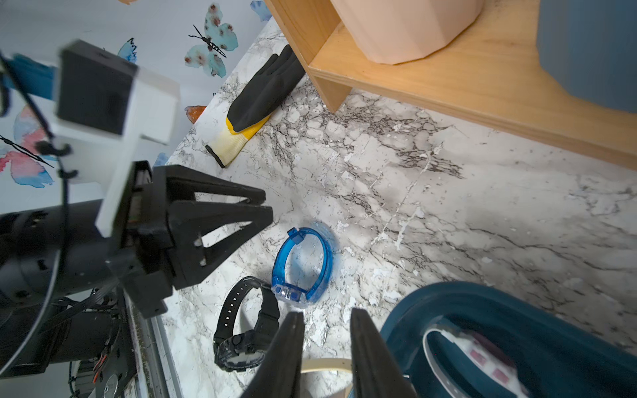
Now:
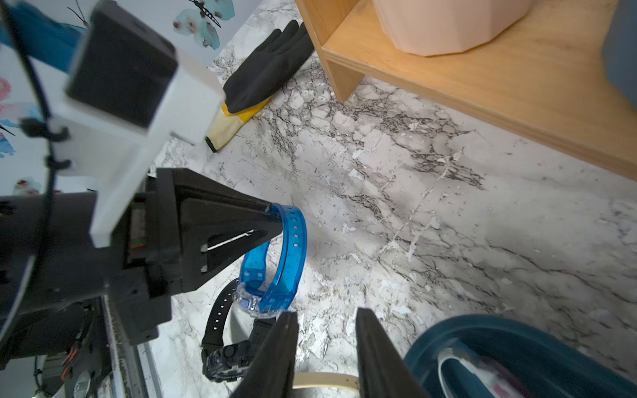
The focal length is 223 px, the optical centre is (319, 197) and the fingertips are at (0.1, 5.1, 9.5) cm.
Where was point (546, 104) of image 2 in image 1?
[495, 94]
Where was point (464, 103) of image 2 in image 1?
[427, 100]
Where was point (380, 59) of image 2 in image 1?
[357, 71]
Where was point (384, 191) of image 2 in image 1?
[373, 188]
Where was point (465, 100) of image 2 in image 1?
[428, 98]
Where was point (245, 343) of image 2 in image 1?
[250, 332]
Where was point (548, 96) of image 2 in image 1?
[497, 87]
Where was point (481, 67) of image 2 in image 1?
[442, 68]
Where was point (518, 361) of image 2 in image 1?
[494, 328]
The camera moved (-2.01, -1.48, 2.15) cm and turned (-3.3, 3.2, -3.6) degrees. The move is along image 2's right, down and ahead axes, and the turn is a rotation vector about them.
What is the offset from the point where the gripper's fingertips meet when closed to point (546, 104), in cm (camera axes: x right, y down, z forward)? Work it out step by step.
In image 1: (495, 94)
Lens distortion: small
Corrected for the turn = (495, 94) rotated by (3.3, -3.2, 3.6) degrees = (486, 94)
Disparity in x = 486 − 546 = -60 px
Pixels from centre = 486 − 319 = 167 px
Depth = (focal length × move right − pixels from centre × move ahead) / disparity = (223 × (-2.01) − 167 × 2.15) / (-60) = (-448.23 − 359.05) / (-60) = -807.28 / (-60) = 13.5 cm
Right of the camera ≈ 13.8 cm
Down from the camera ≈ -5.2 cm
Offset = (right, down, depth) − fingertips = (13.8, -5.2, 13.5) − (0.1, 5.1, 9.5) = (13.7, -10.3, 4.0) cm
Would the fingertips close on that exact spot? no
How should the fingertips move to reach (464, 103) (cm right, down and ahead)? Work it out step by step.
In image 1: (427, 100)
Lens distortion: small
Corrected for the turn = (427, 100) rotated by (3.3, -3.2, 3.6) degrees = (421, 94)
Disparity in x = 421 − 464 = -43 px
Pixels from centre = 421 − 319 = 102 px
Depth = (focal length × move right − pixels from centre × move ahead) / disparity = (223 × (-2.01) − 102 × 2.15) / (-43) = (-448.23 − 219.3) / (-43) = -667.53 / (-43) = 15.5 cm
Right of the camera ≈ 10.1 cm
Down from the camera ≈ -6.1 cm
Offset = (right, down, depth) − fingertips = (10.1, -6.1, 15.5) − (0.1, 5.1, 9.5) = (10.0, -11.2, 6.0) cm
Would the fingertips close on that exact spot? no
